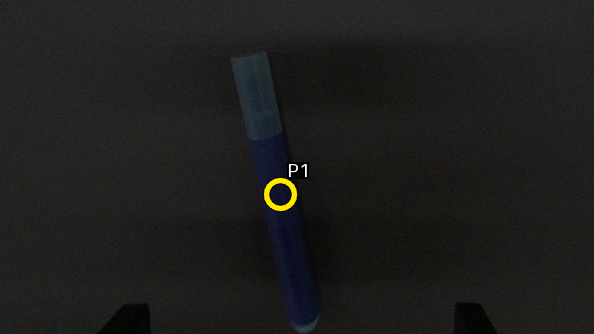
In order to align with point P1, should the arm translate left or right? Left, as far as I can tell.
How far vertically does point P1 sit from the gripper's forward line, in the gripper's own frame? Move 2.6 cm up.
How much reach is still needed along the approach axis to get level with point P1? Around 5.6 cm to go.
